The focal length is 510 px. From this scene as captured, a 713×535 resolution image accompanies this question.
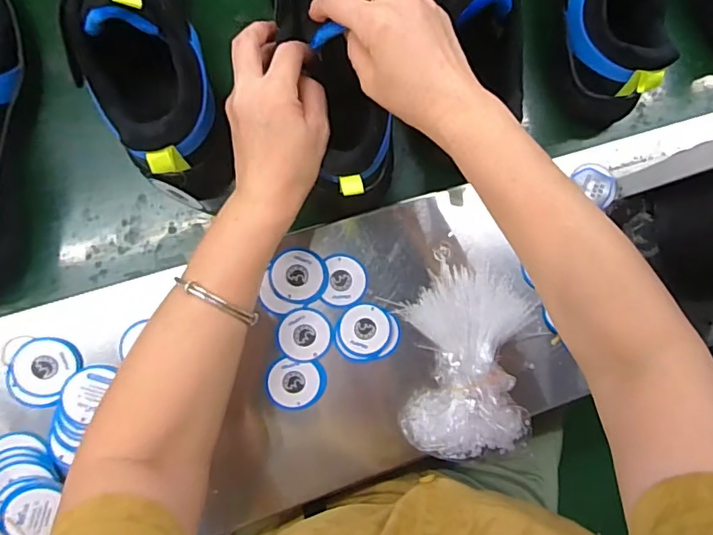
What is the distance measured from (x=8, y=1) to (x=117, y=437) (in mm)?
380

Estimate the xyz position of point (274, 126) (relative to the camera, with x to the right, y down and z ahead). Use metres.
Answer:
(-0.054, -0.097, 0.369)

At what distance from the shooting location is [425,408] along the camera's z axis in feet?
1.497

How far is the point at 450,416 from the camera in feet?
1.456

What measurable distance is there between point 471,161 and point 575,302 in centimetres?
11.5

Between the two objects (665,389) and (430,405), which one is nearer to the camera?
(665,389)

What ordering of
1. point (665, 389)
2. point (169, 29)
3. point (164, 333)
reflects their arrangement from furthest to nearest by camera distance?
point (169, 29)
point (164, 333)
point (665, 389)

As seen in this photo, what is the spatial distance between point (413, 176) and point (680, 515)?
35.9 centimetres

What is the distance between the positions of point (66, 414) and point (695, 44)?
2.365 ft

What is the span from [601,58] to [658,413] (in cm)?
33.1

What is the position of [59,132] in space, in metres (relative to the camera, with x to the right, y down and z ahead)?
(-0.259, -0.120, 0.506)

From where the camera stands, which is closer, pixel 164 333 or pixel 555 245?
pixel 555 245

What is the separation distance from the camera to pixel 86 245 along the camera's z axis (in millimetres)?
497

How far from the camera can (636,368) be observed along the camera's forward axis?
287 millimetres

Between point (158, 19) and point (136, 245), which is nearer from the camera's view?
point (158, 19)

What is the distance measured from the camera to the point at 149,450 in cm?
33.9

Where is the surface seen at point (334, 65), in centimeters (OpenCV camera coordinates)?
(-1.5, -16.1, 42.2)

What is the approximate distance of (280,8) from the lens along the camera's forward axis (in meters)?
0.394

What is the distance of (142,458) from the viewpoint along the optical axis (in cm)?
33.5

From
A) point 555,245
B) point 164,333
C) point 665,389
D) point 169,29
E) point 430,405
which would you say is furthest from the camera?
point 430,405

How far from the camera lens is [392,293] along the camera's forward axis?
1.561ft

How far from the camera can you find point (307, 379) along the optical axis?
46.6 cm

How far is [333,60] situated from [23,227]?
303 millimetres
